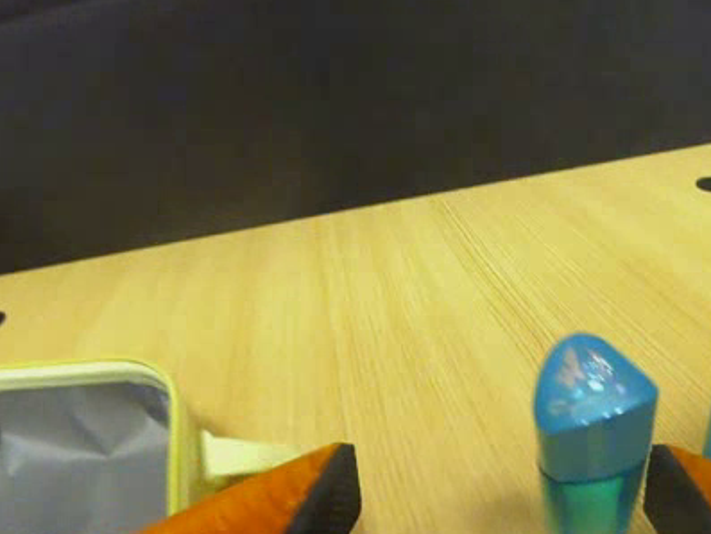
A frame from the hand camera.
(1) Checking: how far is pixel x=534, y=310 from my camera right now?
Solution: Maybe 448 mm.
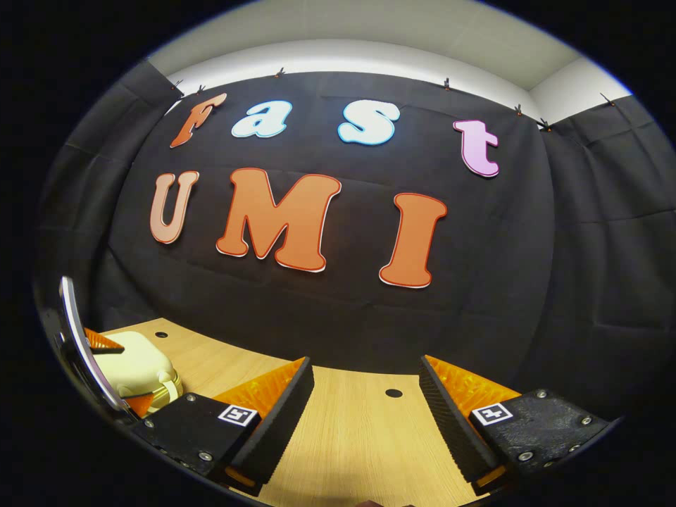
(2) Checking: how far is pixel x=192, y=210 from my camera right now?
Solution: Maybe 670 mm.
